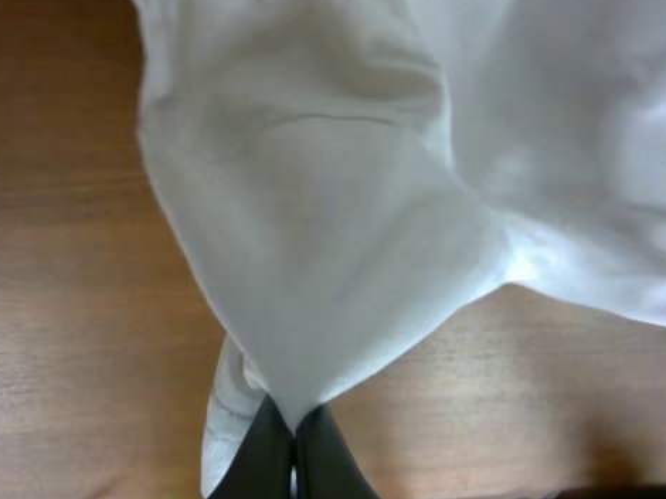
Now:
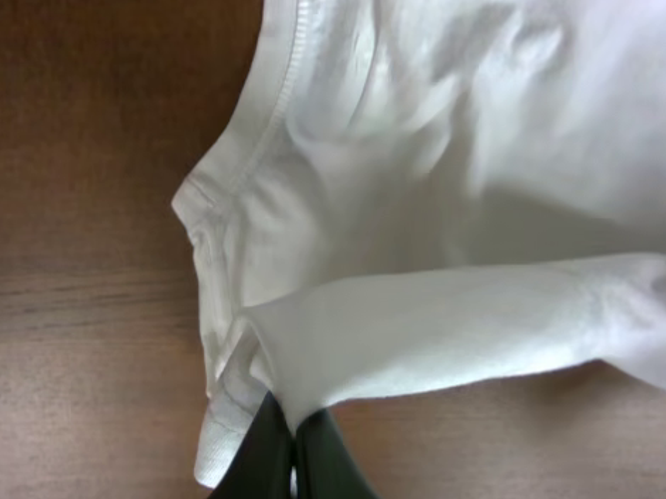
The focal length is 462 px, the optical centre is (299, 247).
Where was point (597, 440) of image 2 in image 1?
[523, 300]
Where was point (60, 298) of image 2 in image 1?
[115, 189]
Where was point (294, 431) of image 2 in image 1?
on the gripper
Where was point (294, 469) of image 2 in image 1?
on the gripper
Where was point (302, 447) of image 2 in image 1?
on the gripper
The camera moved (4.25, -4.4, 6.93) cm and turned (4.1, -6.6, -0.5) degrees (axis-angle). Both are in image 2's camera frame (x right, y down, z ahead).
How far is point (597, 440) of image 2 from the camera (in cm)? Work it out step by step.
Same point in image 1: (523, 300)
Lens distortion: small
With the camera's turn undone = (523, 300) rotated by (-4.1, 6.6, 0.5) degrees = (595, 341)
Disparity in y = 341 - 440 = -99 px
Pixels from centre = 341 - 247 = 94 px
Depth = (focal length * move down - pixels from centre * move ahead) / disparity = (462 * (-4.4) - 94 * 6.93) / (-99) = (-2032.8 - 651.42) / (-99) = -2684.22 / (-99) = 27.1 cm
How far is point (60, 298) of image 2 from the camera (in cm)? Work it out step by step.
Same point in image 1: (115, 189)
Lens distortion: small
With the camera's turn undone = (115, 189) rotated by (-4.1, 6.6, 0.5) degrees = (176, 223)
Disparity in x = 176 - 60 = 116 px
Pixels from centre = 176 - 299 = -123 px
Depth = (focal length * move right - pixels from centre * move ahead) / disparity = (462 * 4.25 - (-123) * 6.93) / 116 = (1963.5 - (-852.39)) / 116 = 2815.89 / 116 = 24.3 cm
